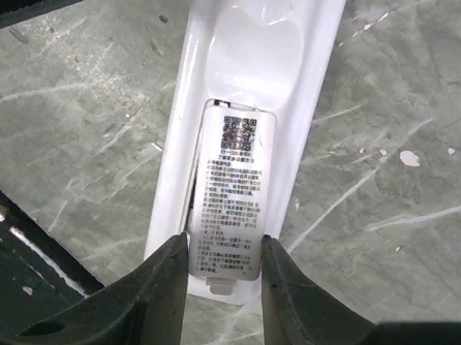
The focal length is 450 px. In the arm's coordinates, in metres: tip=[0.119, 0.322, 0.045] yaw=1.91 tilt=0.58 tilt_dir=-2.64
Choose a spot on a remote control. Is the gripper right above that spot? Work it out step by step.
Remote control: pixel (259, 57)
Where the gripper would land: (223, 245)
Gap right in the picture ≈ 0.010 m
Gap up in the picture ≈ 0.059 m
Picture right, in the arm's axes = (cos(yaw), sin(yaw)) = (cos(1.91), sin(1.91)) = (-0.333, 0.943)
Picture up, in the arm's axes = (-sin(yaw), cos(yaw)) = (-0.943, -0.333)
Move = gap right · picture right + gap up · picture up = 0.010 · (-0.333, 0.943) + 0.059 · (-0.943, -0.333) = (-0.059, -0.010) m
Goal = tip + move = (0.119, 0.322) + (-0.059, -0.010) = (0.060, 0.312) m
Distance to move = √((-0.059)² + (-0.010)²) = 0.060 m
Lined up (within 0.02 m)? 0.060 ≥ 0.02, so no
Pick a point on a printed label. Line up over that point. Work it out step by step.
Printed label: pixel (234, 191)
Where the gripper would land: (223, 245)
Gap right in the picture ≈ 0.003 m
Gap up in the picture ≈ 0.017 m
Picture right, in the arm's axes = (cos(yaw), sin(yaw)) = (cos(1.91), sin(1.91)) = (-0.333, 0.943)
Picture up, in the arm's axes = (-sin(yaw), cos(yaw)) = (-0.943, -0.333)
Move = gap right · picture right + gap up · picture up = 0.003 · (-0.333, 0.943) + 0.017 · (-0.943, -0.333) = (-0.017, -0.003) m
Goal = tip + move = (0.119, 0.322) + (-0.017, -0.003) = (0.102, 0.319) m
Distance to move = √((-0.017)² + (-0.003)²) = 0.017 m
Lined up before moving (within 0.02 m)? 0.017 < 0.02, so yes
